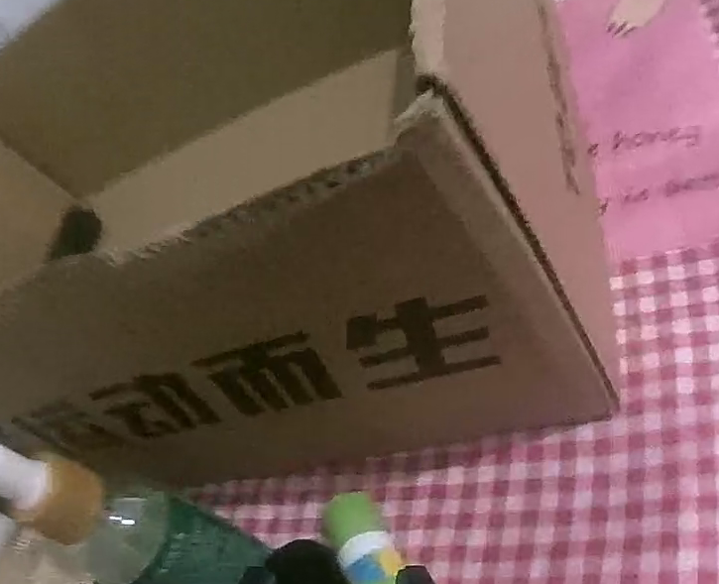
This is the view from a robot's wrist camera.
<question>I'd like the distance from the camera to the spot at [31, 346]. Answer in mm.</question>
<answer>157</answer>
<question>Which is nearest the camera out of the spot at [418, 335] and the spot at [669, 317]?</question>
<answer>spot at [418, 335]</answer>
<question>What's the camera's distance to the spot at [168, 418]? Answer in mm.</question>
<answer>184</answer>
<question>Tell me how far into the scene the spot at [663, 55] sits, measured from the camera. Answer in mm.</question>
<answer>233</answer>
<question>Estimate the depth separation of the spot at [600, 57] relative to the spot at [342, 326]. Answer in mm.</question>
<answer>108</answer>
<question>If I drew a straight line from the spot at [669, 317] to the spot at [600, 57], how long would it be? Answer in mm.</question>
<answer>116</answer>
